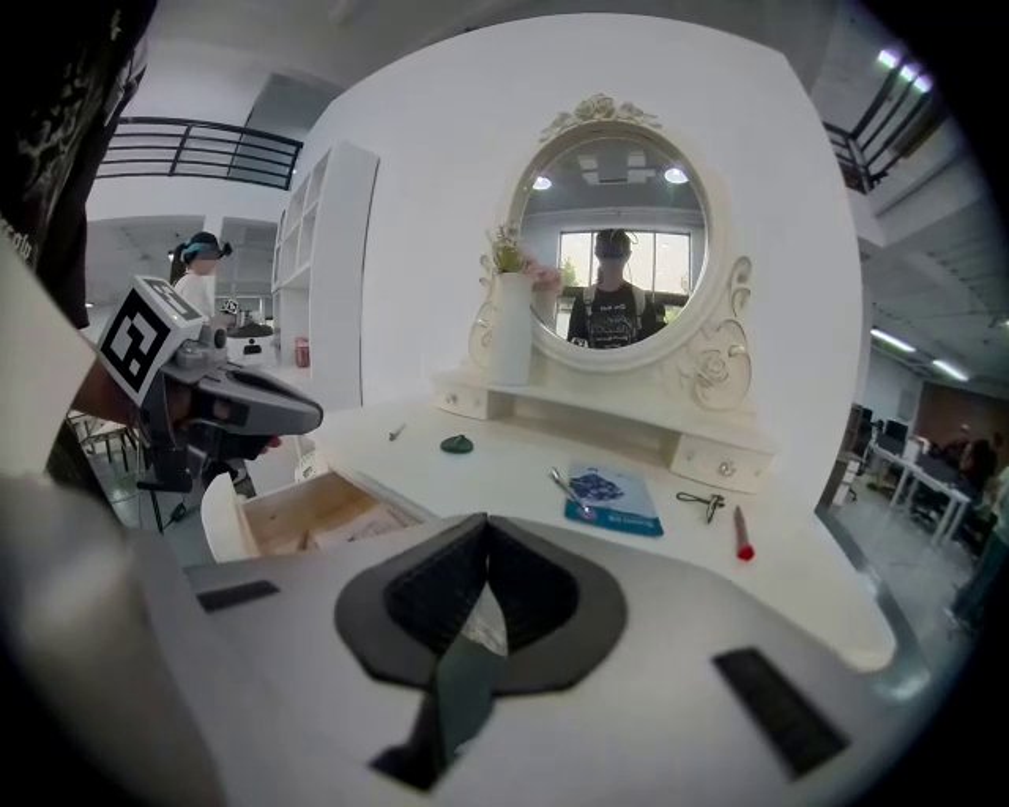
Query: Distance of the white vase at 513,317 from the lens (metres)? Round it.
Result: About 0.47 m
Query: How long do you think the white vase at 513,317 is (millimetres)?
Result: About 230 mm
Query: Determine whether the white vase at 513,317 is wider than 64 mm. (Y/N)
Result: Y
